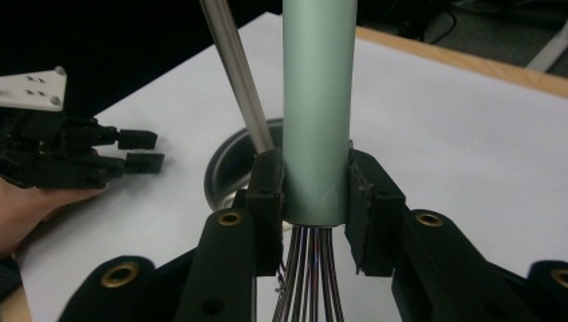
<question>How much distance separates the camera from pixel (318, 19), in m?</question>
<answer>0.087 m</answer>
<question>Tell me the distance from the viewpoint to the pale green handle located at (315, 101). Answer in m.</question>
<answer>0.091 m</answer>
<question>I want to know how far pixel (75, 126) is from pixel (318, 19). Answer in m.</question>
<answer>0.316 m</answer>
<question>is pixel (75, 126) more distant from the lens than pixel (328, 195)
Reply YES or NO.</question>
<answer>YES</answer>
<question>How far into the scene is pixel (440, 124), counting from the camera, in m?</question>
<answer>0.306 m</answer>
